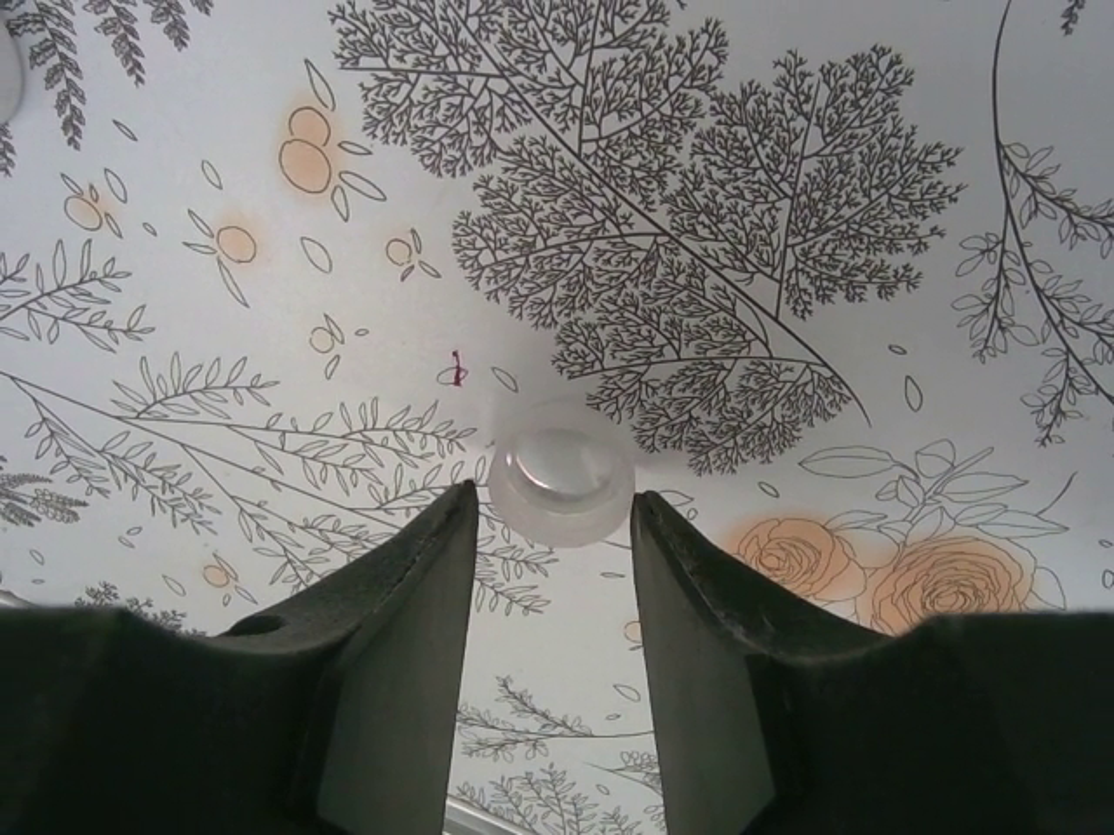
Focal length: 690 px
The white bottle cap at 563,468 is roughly 3.4 cm across.
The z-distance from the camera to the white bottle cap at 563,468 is 16.0 cm.
